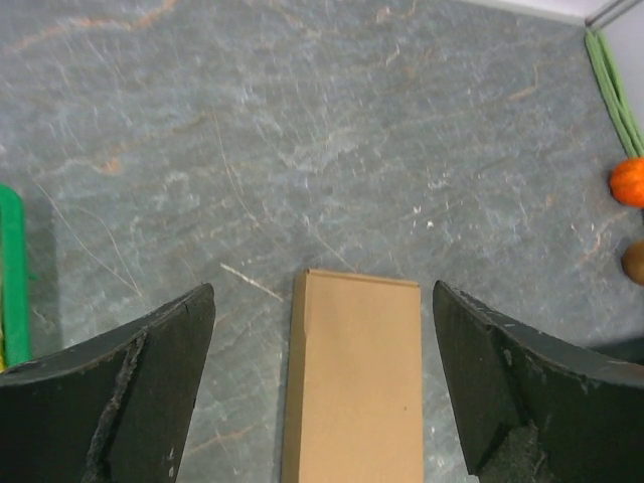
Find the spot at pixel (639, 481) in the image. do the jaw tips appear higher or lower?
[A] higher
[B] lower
A
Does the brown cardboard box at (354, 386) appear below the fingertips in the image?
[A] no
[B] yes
B
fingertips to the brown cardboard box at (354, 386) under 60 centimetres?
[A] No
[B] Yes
B
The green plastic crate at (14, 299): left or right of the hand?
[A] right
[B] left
B
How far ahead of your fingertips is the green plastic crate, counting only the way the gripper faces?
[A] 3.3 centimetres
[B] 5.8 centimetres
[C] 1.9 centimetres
B
